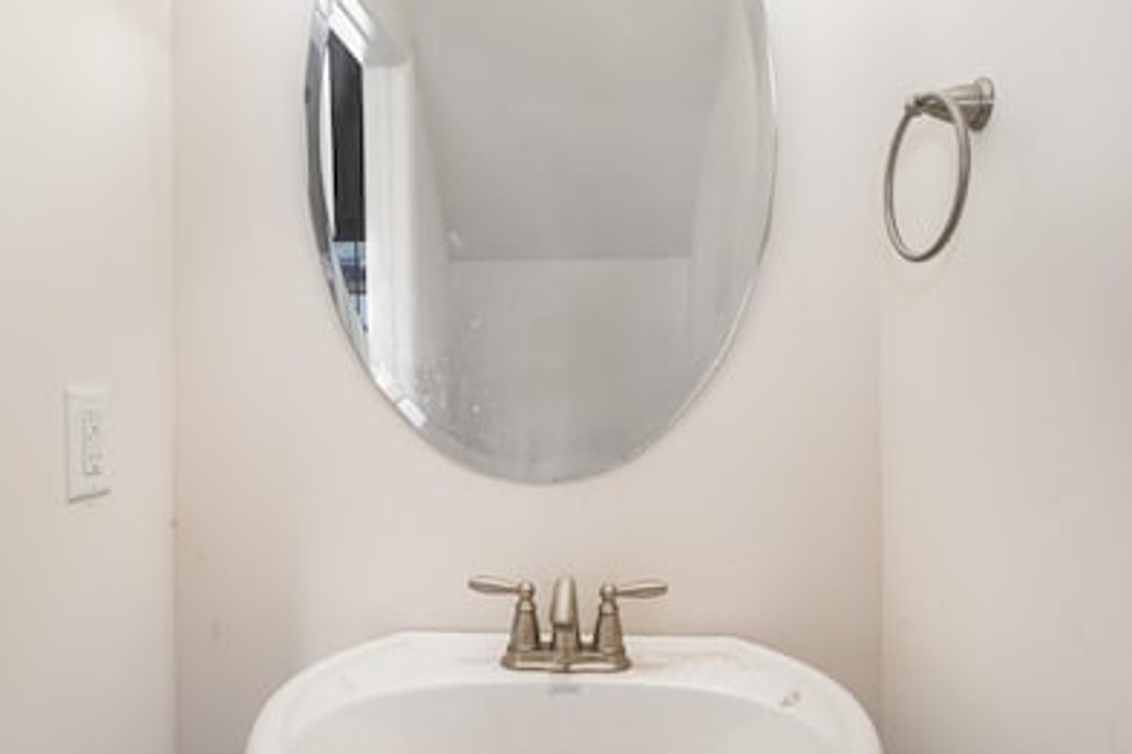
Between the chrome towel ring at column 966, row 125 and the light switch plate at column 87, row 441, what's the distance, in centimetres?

~94.6 centimetres

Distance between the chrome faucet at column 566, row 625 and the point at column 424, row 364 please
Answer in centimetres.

Straight line: 35.1 centimetres.

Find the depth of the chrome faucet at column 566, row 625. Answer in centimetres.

I'd say 105.2 centimetres.

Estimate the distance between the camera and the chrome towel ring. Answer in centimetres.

The depth is 92.6 centimetres.

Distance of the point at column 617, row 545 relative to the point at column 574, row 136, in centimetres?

The distance is about 49.3 centimetres.

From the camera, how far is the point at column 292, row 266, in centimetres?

It's about 115.9 centimetres away.

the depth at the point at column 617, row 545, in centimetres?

It's about 114.8 centimetres away.

